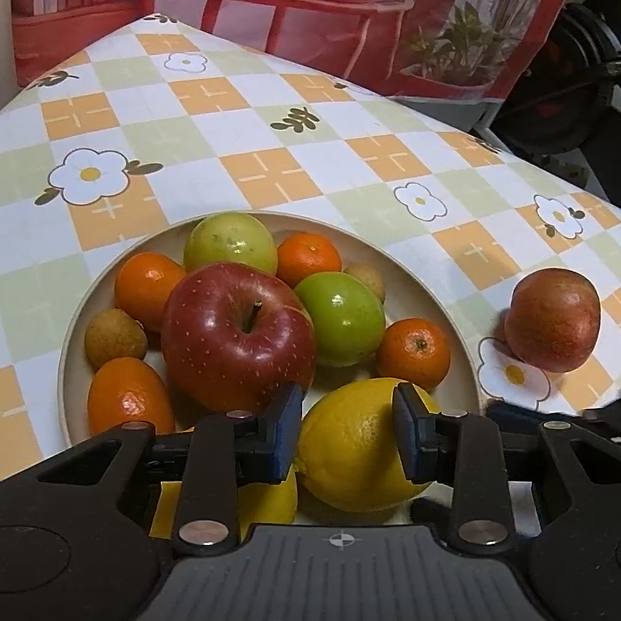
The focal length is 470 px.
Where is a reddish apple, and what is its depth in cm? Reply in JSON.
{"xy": [237, 332], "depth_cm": 16.6}
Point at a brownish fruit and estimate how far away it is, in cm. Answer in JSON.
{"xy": [550, 326], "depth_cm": 24.9}
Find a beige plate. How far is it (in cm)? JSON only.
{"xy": [407, 300], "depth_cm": 25.9}
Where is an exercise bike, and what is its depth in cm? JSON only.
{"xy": [558, 108], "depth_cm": 123.7}
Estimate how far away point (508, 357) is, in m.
0.283
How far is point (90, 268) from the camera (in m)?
0.225
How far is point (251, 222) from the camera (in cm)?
22.3
